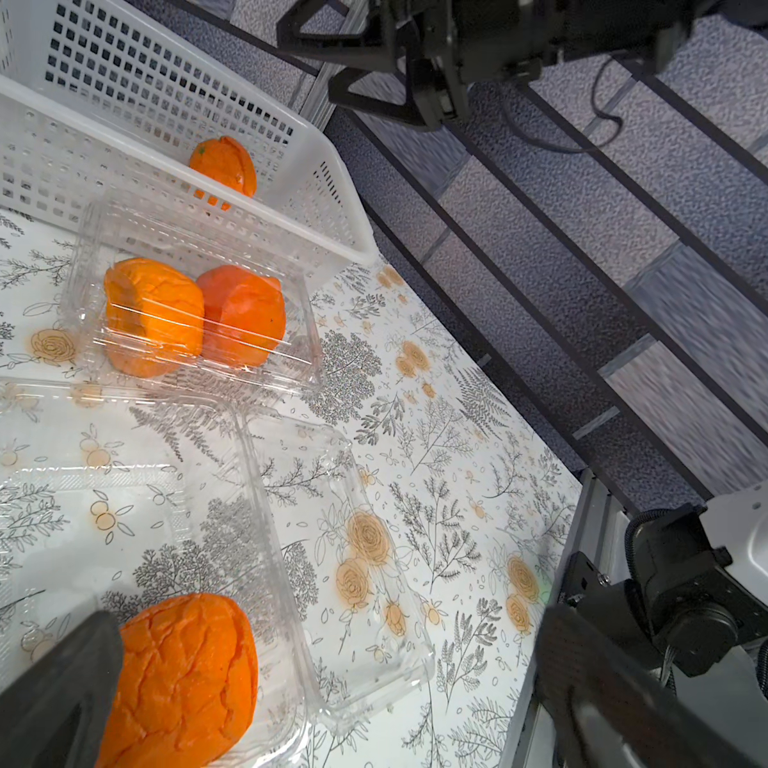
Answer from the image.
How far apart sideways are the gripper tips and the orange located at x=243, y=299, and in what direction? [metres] left 0.058
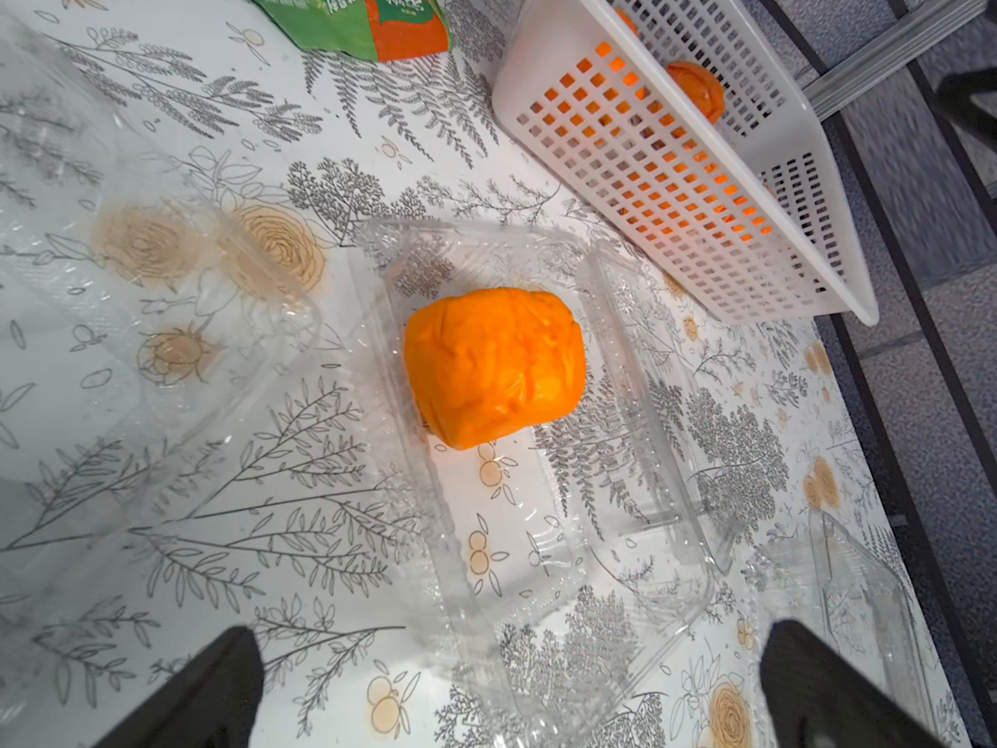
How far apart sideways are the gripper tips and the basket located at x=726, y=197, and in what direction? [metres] right 0.138
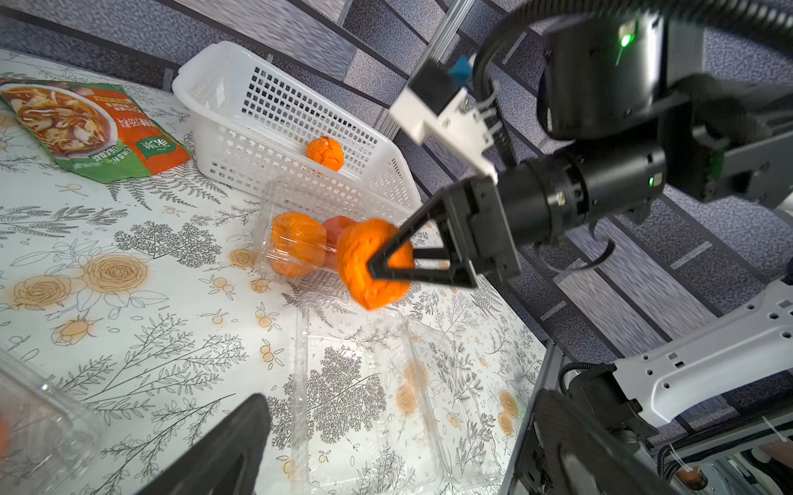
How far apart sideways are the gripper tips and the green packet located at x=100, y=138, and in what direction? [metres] left 0.327
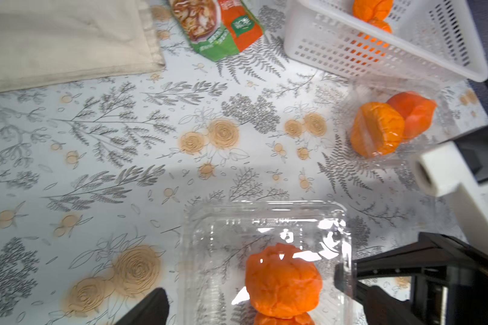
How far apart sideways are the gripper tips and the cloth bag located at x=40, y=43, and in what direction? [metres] left 0.226
